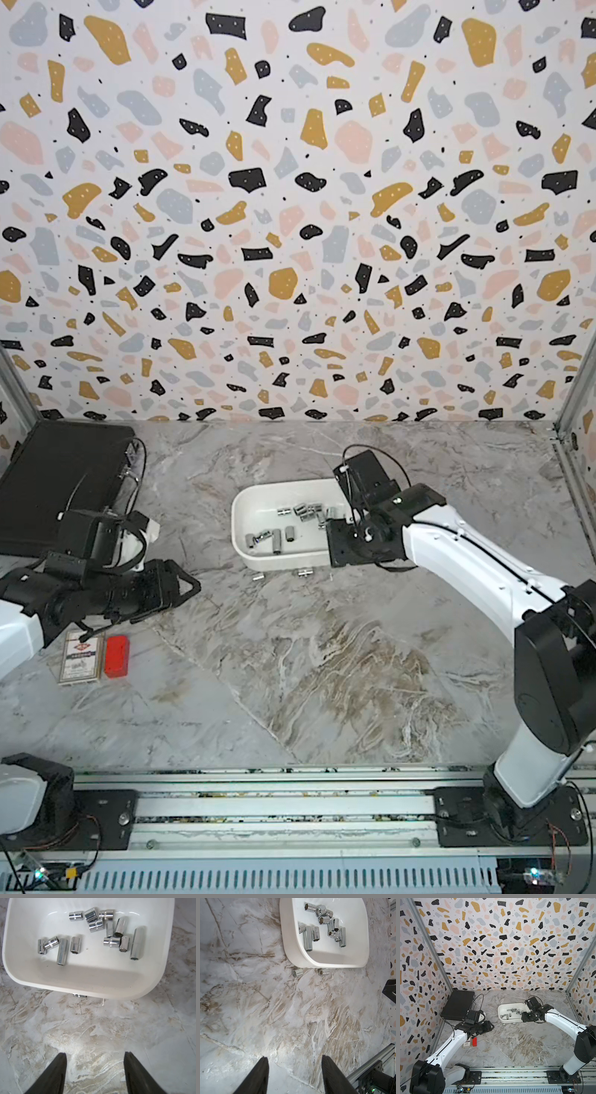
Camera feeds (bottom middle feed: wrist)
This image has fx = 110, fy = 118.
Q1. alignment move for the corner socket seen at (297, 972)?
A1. right by 0.3 cm and up by 3.2 cm

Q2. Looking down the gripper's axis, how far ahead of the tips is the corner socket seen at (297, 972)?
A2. 16.5 cm

